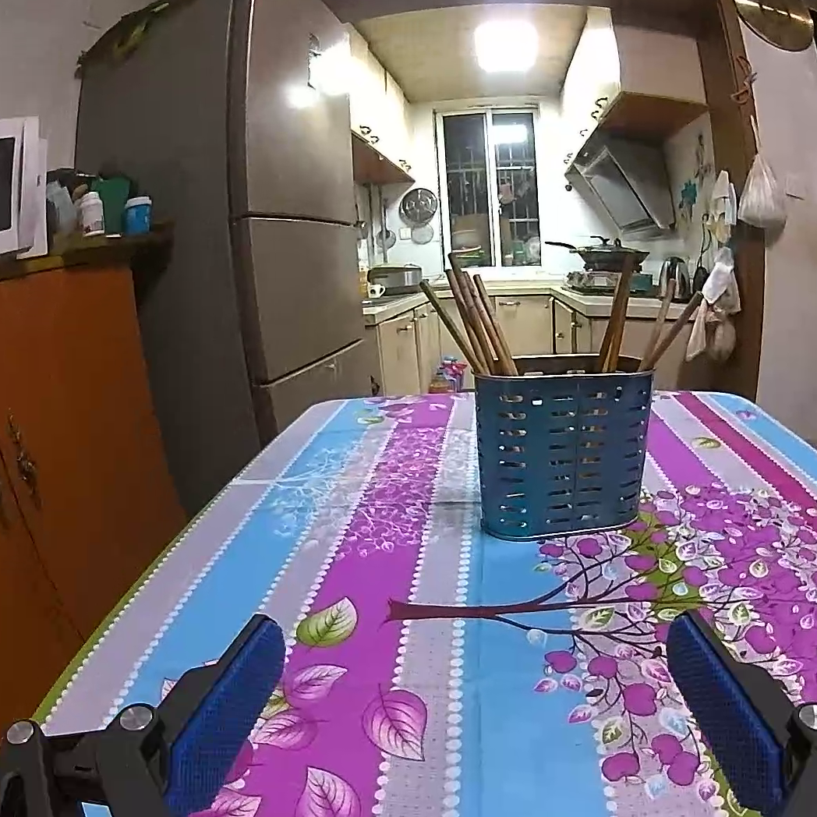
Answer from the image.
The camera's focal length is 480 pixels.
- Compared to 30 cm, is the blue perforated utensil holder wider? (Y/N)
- N
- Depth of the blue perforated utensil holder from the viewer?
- Approx. 38 cm
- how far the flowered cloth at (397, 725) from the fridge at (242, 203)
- Approx. 94 cm
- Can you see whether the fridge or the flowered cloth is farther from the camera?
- The fridge
